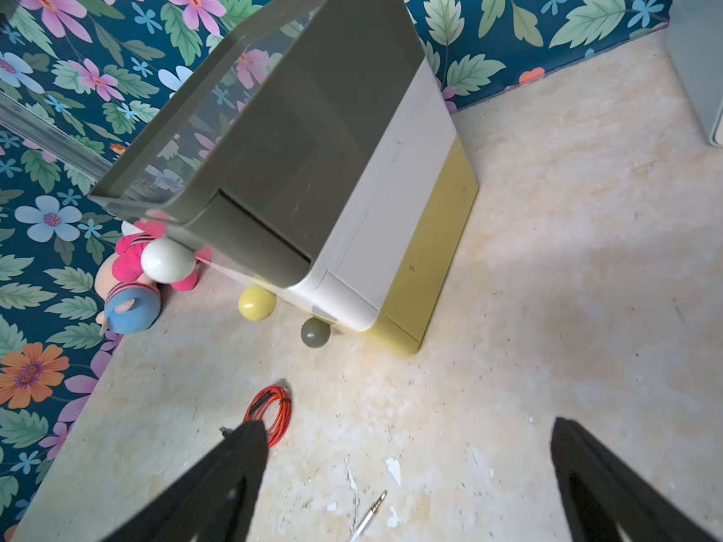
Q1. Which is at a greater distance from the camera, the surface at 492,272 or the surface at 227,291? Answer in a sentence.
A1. Of the surface at 492,272 and the surface at 227,291, the one sitting further away is the surface at 227,291.

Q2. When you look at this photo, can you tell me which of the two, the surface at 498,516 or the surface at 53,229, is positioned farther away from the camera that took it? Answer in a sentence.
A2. Out of the surface at 498,516 and the surface at 53,229, the one further from the camera is the surface at 53,229.

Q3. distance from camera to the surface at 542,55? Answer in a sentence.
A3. From the look of it, the surface at 542,55 is 360 mm from the camera.

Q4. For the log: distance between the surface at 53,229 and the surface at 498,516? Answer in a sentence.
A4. The surface at 53,229 and the surface at 498,516 are 884 mm apart.

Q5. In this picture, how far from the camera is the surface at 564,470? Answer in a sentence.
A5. The depth of the surface at 564,470 is 82 mm.

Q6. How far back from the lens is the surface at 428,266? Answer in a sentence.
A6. The image puts the surface at 428,266 at a depth of 270 mm.

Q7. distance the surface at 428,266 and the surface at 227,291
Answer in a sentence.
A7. Measured in 3D, the distance from the surface at 428,266 to the surface at 227,291 is 390 mm.

